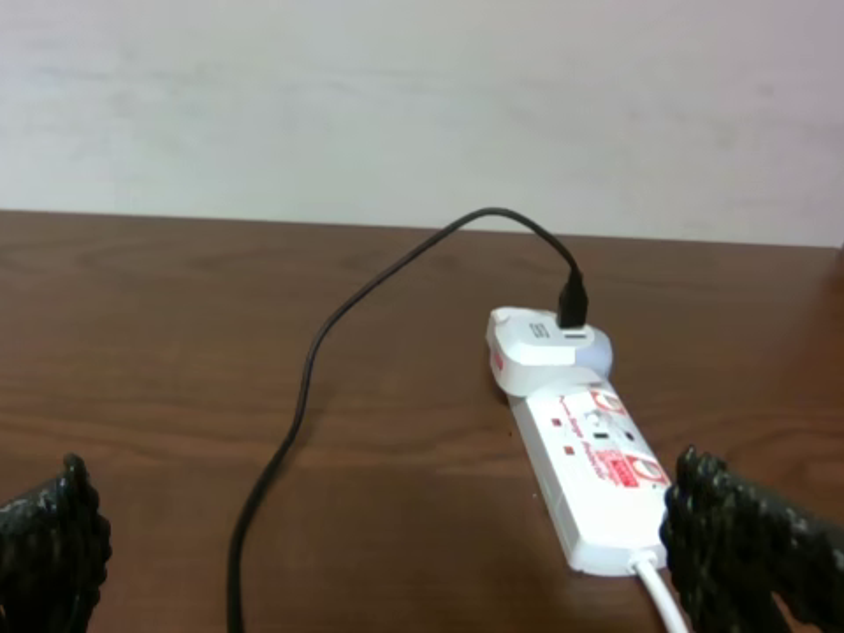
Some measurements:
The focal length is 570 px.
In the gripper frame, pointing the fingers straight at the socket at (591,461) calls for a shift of 11.0 cm right and 11.9 cm down.
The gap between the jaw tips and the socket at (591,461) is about 23.0 cm.
